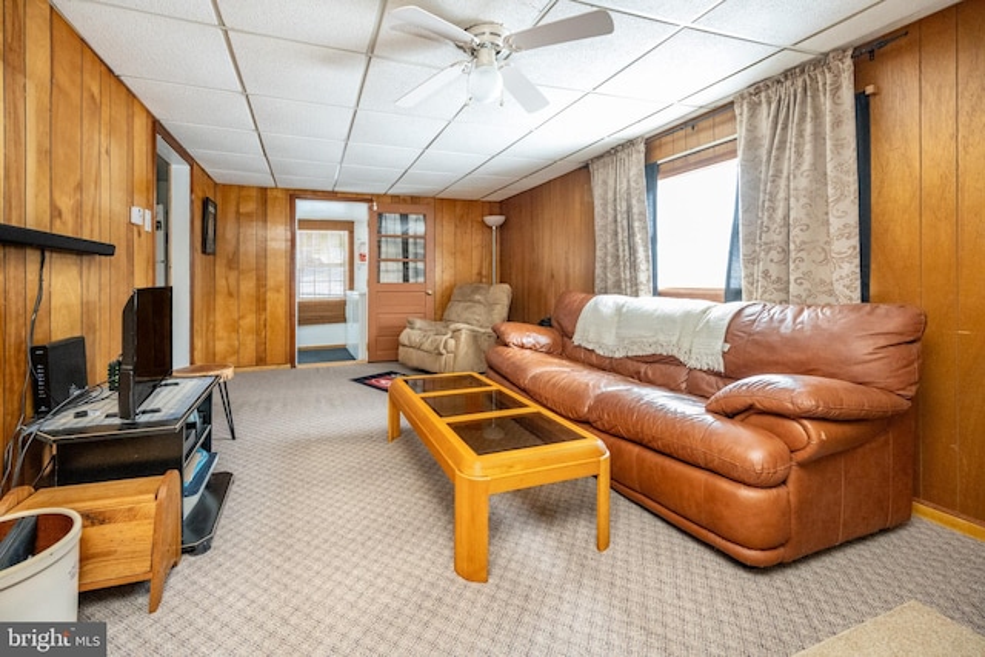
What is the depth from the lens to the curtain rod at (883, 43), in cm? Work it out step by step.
Edges: (853, 58), (908, 33)
True size parallel to the image plane ≈ 29.6 cm
Apparent size = √((908 - 853)² + (58 - 33)²) = 60 px
Focal length ≈ 470 px
Depth = focal length · true size / apparent size = 470 · 29.6 / 60 = 231.9 cm
